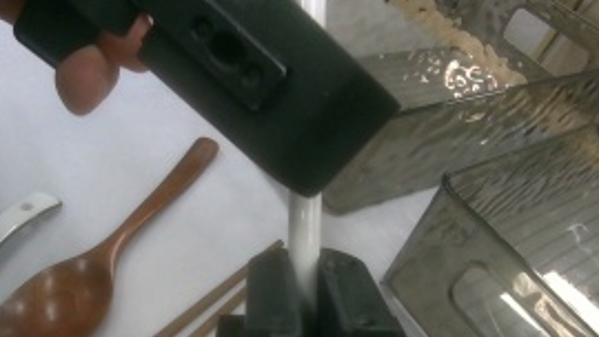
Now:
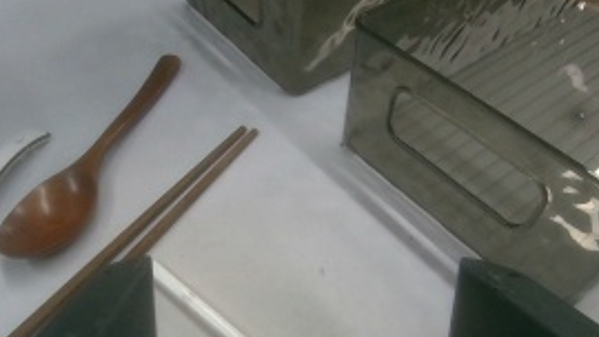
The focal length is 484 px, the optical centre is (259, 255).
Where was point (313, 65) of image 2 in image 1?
[364, 191]
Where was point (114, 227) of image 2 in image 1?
[124, 336]
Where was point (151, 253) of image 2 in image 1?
out of view
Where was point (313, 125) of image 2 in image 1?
[353, 253]
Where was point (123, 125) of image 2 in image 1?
[149, 211]
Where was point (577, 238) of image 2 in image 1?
out of view
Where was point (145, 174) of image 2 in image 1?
[167, 276]
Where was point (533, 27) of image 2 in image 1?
[565, 190]
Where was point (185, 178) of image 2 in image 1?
[213, 291]
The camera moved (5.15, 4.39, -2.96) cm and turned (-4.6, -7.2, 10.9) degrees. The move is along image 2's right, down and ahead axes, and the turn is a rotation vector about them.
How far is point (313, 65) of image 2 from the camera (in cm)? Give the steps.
Same point in image 1: (364, 191)
Lens distortion: small
Corrected for the turn = (364, 191) rotated by (4.6, 7.2, -10.9) degrees = (413, 122)
Shift in x = 413 - 313 = 100 px
Pixels from centre = 413 - 259 = 154 px
Depth = (focal length × move right - pixels from centre × move ahead) / shift = (484 × 5.15 - 154 × (-2.96)) / 100 = (2492.6 - (-455.84)) / 100 = 2948.44 / 100 = 29.5 cm
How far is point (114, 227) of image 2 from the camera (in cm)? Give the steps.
Same point in image 1: (124, 336)
Lens distortion: small
Corrected for the turn = (124, 336) rotated by (4.6, 7.2, -10.9) degrees = (202, 313)
Shift in x = 202 - 114 = 88 px
Pixels from centre = 202 - 259 = -57 px
Depth = (focal length × move right - pixels from centre × move ahead) / shift = (484 × 5.15 - (-57) × (-2.96)) / 88 = (2492.6 - 168.72) / 88 = 2323.88 / 88 = 26.4 cm
